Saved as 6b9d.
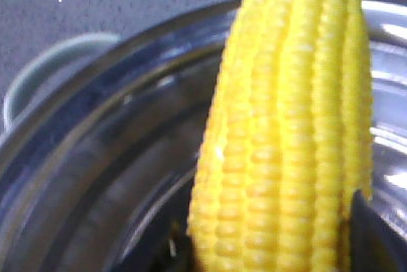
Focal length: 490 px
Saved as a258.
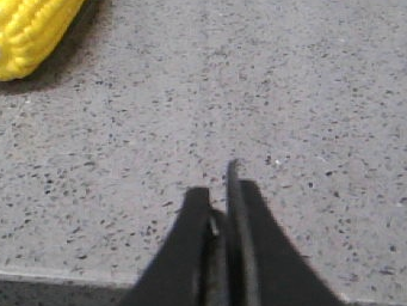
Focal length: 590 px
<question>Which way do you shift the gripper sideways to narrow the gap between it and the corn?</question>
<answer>Left.</answer>
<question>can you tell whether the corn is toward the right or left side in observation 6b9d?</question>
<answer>Right.</answer>
